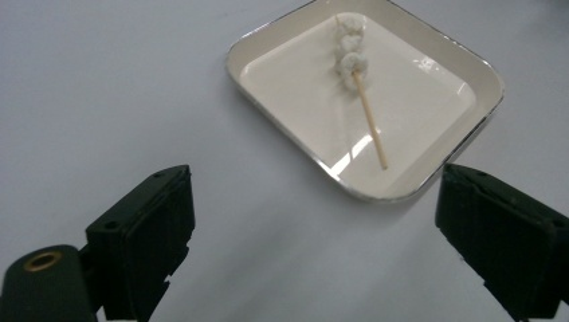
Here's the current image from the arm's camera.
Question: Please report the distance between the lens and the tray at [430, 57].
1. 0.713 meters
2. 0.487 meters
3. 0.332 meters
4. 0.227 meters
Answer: 4. 0.227 meters

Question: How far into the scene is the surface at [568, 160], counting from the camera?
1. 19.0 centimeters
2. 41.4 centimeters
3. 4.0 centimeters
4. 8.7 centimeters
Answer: 1. 19.0 centimeters

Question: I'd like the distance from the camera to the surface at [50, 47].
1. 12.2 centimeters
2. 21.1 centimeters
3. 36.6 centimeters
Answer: 2. 21.1 centimeters

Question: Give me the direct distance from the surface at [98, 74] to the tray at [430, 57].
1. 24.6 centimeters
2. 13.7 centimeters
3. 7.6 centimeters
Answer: 1. 24.6 centimeters

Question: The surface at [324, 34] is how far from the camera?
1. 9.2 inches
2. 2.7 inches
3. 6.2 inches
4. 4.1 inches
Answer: 1. 9.2 inches

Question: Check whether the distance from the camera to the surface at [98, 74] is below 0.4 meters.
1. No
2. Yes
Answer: 2. Yes

